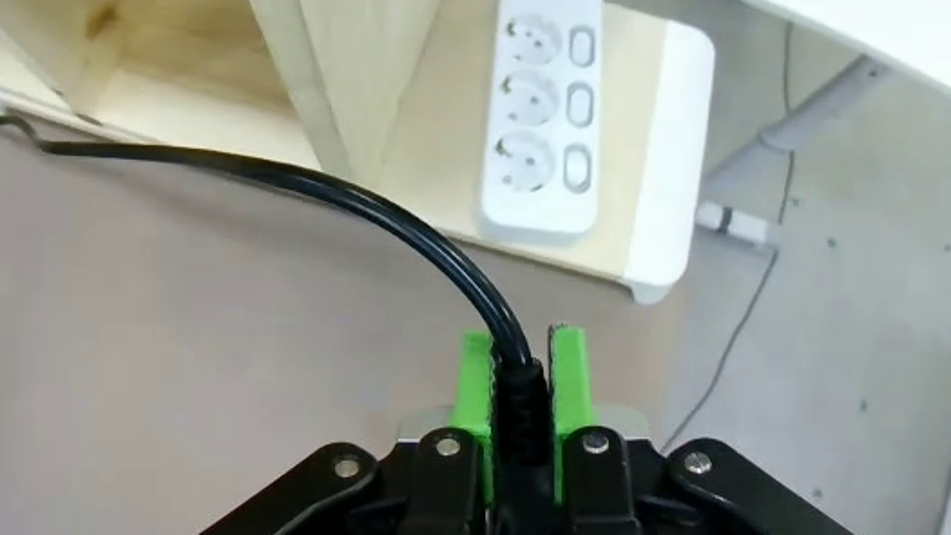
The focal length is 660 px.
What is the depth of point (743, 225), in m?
1.441
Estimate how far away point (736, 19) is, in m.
1.647
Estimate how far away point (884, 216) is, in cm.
152.2
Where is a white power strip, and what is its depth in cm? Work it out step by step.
Pixel: (544, 140)
Edges: (490, 103), (600, 113)
Size in pixels = √((600 - 490)² + (113 - 103)²) = 110 px
True size ≈ 6.8 cm
Depth = focal length × true size / size in pixels = 660 × 6.8 / 110 = 40.8 cm
